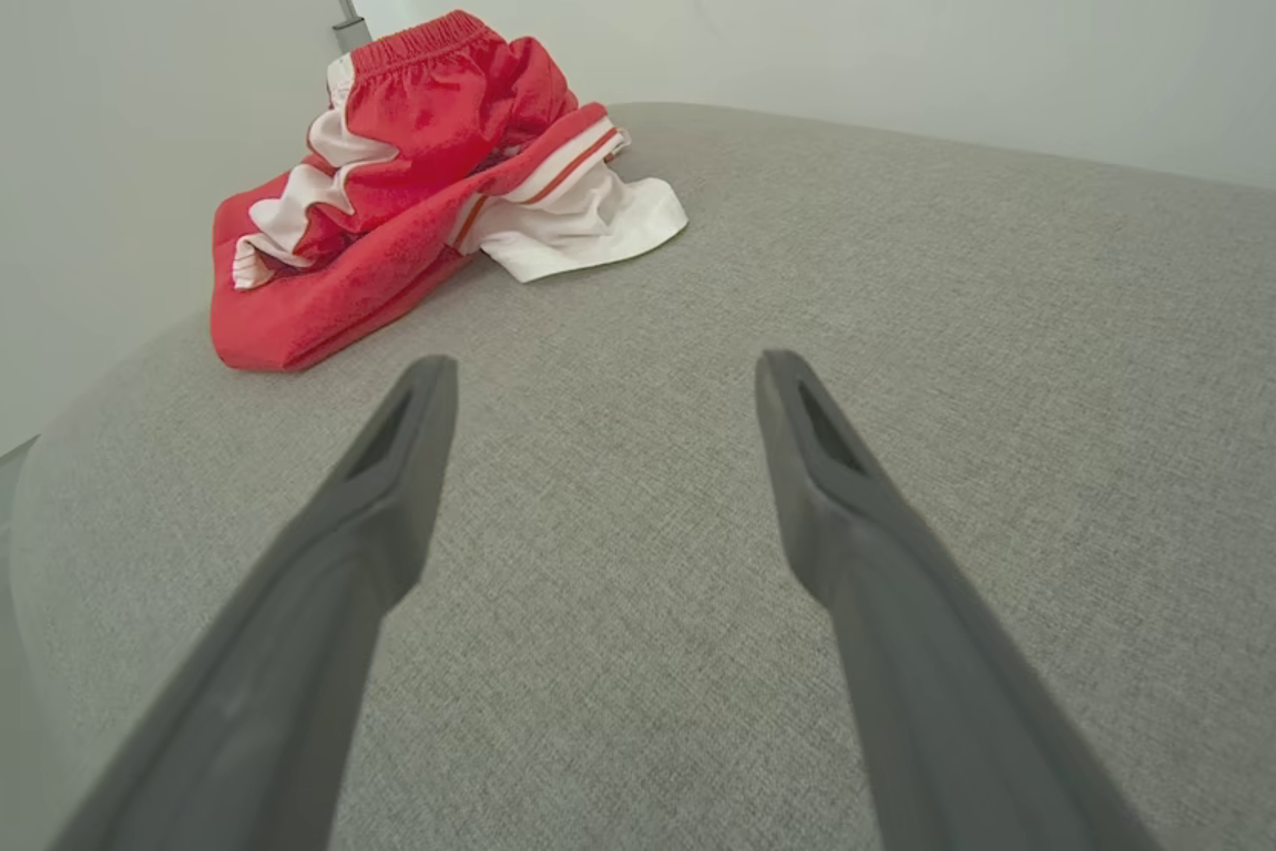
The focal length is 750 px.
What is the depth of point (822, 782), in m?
0.16
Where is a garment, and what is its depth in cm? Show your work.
Pixel: (457, 147)
Endpoints: (369, 44), (447, 275)
Size in the image = √((447 − 369)² + (275 − 44)²) = 244 px
Actual size ≈ 11.8 cm
Depth = focal length × actual size / size in the image = 750 × 11.8 / 244 = 36.3 cm
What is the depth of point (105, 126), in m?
0.87
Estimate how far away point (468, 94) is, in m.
0.37
